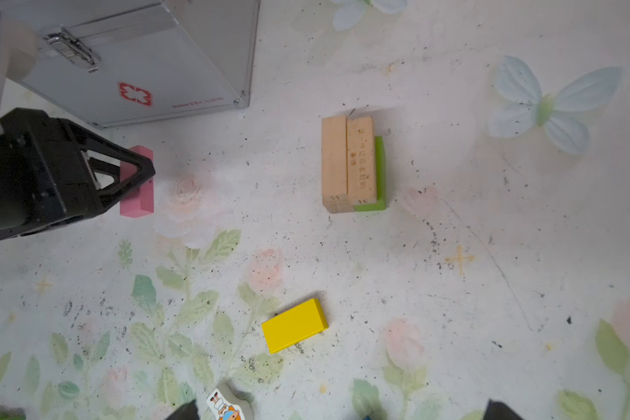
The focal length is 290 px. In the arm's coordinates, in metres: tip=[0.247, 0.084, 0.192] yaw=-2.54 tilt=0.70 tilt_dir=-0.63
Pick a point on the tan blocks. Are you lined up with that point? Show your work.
Tan blocks: pixel (340, 163)
Going straight down, the gripper lands at: (391, 350)
Gap right in the picture ~ -0.037 m
Gap up in the picture ~ 0.156 m
Picture right, in the arm's axes = (cos(yaw), sin(yaw)) = (cos(-2.54), sin(-2.54)) = (-0.824, -0.566)
Picture up, in the arm's axes = (-sin(yaw), cos(yaw)) = (0.566, -0.824)
Move = gap right * picture right + gap up * picture up = -0.037 * (-0.824, -0.566) + 0.156 * (0.566, -0.824) = (0.119, -0.108) m
Goal = tip + move = (0.247, 0.084) + (0.119, -0.108) = (0.366, -0.024) m
Length of the move = sqrt(0.119**2 + (-0.108)**2) = 0.161 m
Lined up (within 0.02 m)? 0.161 >= 0.02, so no
